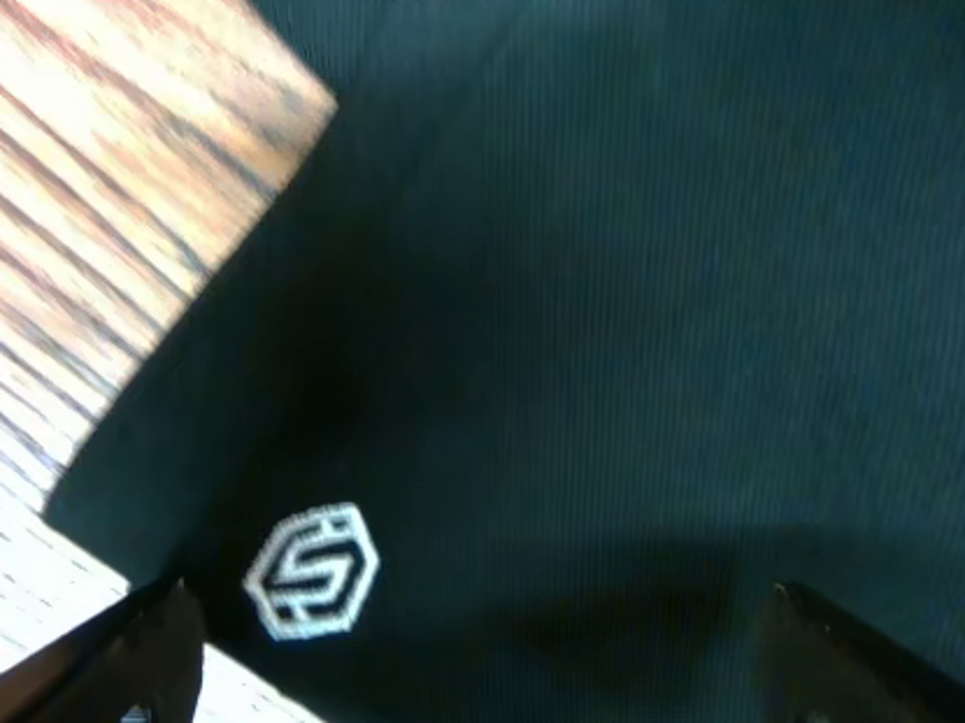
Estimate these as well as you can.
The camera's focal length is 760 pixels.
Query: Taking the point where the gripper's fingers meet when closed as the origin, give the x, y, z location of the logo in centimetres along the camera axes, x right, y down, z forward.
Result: (-2.4, -0.1, 1.3)
